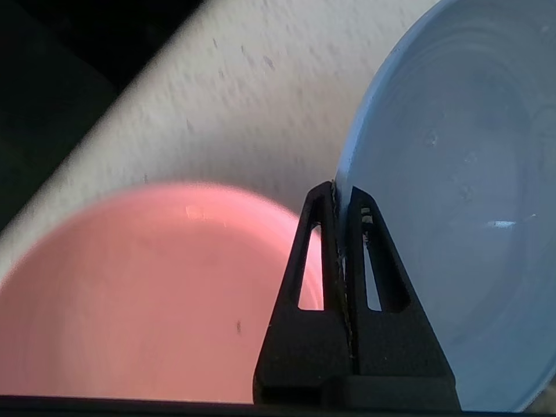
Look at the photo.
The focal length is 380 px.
What's the distance to the pink plate at column 128, row 290 from the camera position? Use cm. No need to be exact. Just the number. 21
Judging from the image, how far is the blue-grey plate at column 483, row 202 from pixel column 135, row 166? Use cm. No need to be exact. Just the number. 19
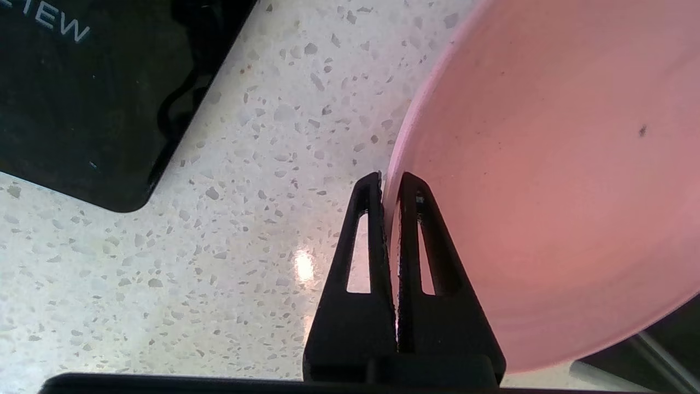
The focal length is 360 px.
What's the distance to the pink plate at column 546, row 164 from the camera position? Use cm. No need to be exact. Just the number. 16
Judging from the image, how far is pixel column 592, row 178 from the pink plate at column 546, row 164? Use cm. No need to be exact. Just the number. 3
